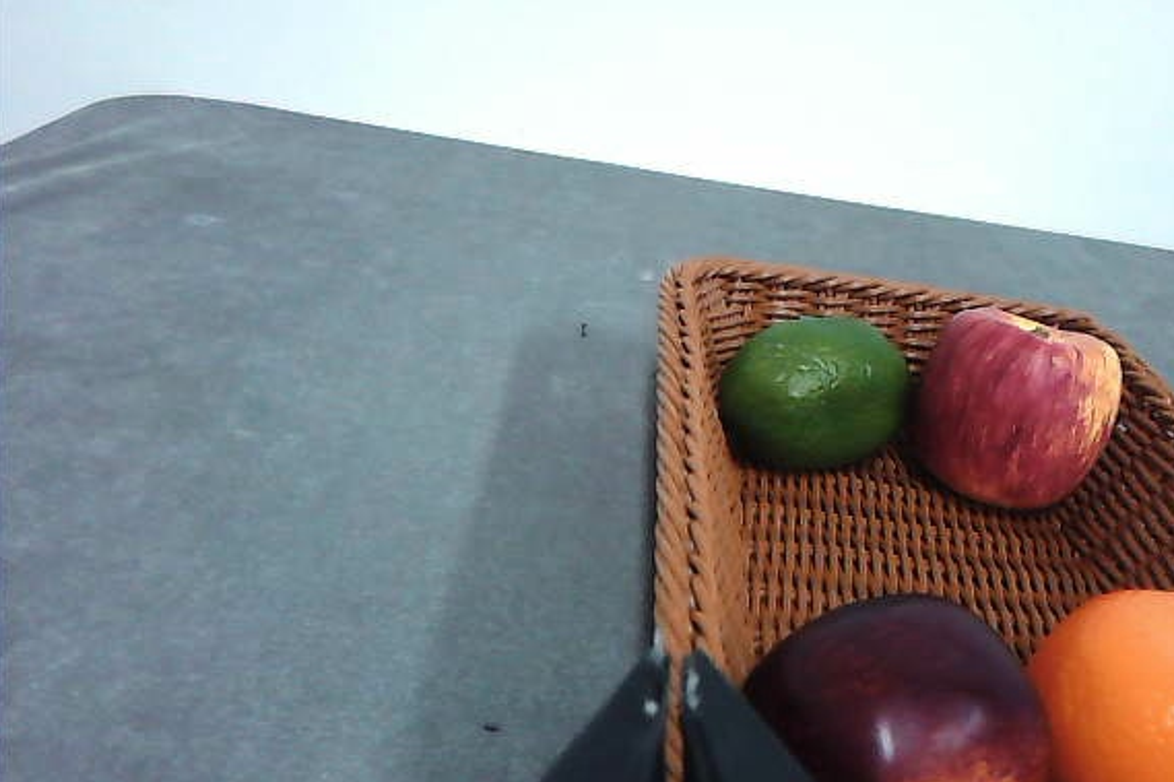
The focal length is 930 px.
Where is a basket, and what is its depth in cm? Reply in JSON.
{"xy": [764, 549], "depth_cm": 32.2}
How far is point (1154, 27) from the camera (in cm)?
65.3
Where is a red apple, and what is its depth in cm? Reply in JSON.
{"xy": [1020, 395], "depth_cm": 32.7}
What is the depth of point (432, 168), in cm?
63.4
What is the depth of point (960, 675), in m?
0.200
